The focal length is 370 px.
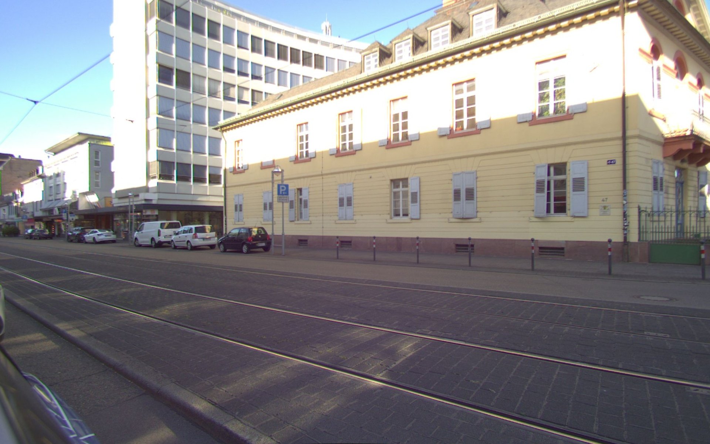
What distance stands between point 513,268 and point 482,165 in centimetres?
567

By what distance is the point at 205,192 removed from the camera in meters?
40.9

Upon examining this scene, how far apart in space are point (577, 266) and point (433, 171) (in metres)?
7.43

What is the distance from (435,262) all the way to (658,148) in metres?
9.13

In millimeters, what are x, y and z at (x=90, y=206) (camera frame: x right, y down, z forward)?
(-37520, -1983, 53494)

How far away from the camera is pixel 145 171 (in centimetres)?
3815

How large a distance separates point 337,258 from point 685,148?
14.4m

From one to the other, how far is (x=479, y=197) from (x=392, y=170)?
4716 mm

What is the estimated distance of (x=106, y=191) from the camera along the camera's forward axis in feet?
169

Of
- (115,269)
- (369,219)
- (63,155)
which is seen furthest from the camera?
(63,155)

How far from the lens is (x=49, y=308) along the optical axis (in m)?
6.53

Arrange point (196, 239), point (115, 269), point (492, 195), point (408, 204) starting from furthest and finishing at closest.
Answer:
1. point (196, 239)
2. point (408, 204)
3. point (492, 195)
4. point (115, 269)

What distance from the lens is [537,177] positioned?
14.5 meters

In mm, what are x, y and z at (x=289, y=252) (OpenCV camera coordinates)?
(-3446, 1755, 21120)

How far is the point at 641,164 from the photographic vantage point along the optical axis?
12748 mm

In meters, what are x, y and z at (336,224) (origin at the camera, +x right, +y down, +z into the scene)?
(-0.76, 0.22, 21.44)

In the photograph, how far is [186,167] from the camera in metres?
39.6

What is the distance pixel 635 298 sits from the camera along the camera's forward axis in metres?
7.08

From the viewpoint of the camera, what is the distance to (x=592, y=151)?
1350 centimetres

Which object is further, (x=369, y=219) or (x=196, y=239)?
(x=196, y=239)

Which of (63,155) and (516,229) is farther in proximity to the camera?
(63,155)

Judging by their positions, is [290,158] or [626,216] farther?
[290,158]

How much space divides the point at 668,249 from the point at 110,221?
195 ft
